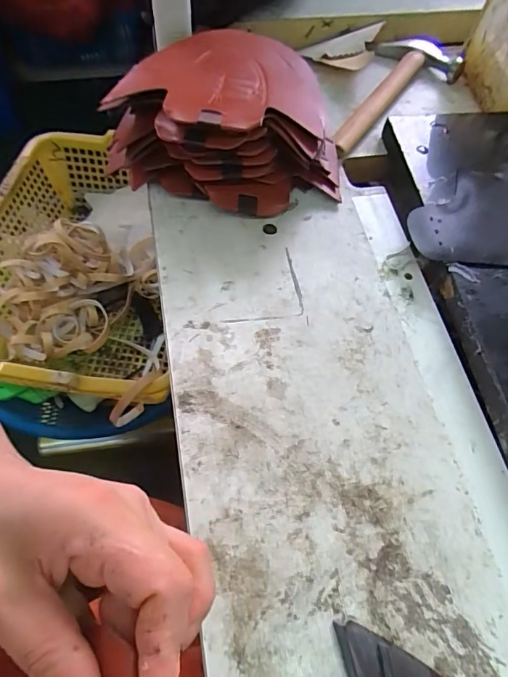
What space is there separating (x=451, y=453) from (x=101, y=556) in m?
0.303

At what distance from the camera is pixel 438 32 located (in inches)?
26.18

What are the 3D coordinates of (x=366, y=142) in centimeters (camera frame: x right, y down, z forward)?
(13.4, -22.8, 55.6)

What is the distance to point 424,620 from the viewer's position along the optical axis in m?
0.294

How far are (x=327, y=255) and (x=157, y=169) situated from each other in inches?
7.43

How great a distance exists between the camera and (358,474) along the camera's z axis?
34.5cm

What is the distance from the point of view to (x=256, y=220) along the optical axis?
47.5 cm

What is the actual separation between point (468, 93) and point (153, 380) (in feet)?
1.861

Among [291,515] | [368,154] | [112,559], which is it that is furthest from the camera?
[368,154]

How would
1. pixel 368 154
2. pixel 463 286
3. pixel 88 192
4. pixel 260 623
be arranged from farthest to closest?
pixel 88 192, pixel 368 154, pixel 463 286, pixel 260 623

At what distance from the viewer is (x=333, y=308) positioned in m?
0.423

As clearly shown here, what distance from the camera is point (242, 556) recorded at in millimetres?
308

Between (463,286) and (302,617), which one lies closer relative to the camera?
(302,617)

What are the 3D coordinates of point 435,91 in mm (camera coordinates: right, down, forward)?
(243, -326, 637)

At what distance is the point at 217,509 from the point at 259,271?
0.226m

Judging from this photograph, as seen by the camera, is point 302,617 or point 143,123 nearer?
point 302,617

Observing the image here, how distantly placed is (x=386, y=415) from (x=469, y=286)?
0.485ft

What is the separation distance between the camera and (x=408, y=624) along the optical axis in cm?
29.2

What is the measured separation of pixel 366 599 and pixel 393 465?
101 millimetres

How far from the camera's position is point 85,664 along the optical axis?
139mm

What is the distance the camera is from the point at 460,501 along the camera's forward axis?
1.114 ft

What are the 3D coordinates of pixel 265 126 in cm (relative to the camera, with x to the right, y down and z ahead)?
(1.0, -19.4, 43.6)
